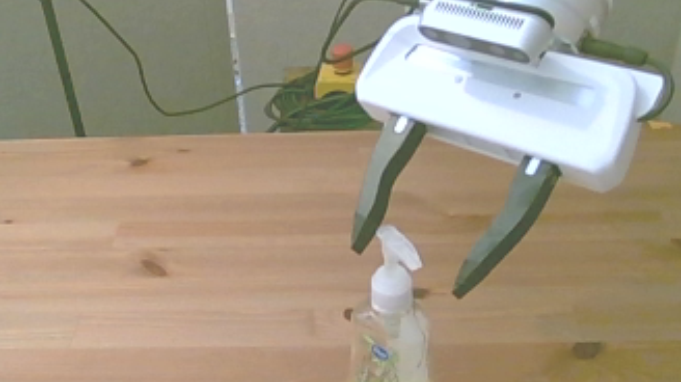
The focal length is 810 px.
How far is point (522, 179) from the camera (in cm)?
51.8
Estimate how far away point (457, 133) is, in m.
0.579
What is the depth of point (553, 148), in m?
0.510
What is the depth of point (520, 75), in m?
0.544
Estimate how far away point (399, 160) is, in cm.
56.9
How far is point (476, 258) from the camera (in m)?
0.511
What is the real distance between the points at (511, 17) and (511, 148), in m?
0.087
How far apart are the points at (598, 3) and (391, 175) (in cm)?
17.9
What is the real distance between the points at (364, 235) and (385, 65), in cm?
12.8
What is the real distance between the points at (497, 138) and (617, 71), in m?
0.084
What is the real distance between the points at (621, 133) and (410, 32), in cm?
17.5
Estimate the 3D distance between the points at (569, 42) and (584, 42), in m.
0.014
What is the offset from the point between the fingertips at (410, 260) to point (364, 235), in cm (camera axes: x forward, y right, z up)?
2.0, -2.9, 1.6
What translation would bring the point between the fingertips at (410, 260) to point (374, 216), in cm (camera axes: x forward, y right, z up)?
2.3, -2.2, 2.8
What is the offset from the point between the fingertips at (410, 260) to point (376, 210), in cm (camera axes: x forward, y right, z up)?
2.2, -2.1, 3.3
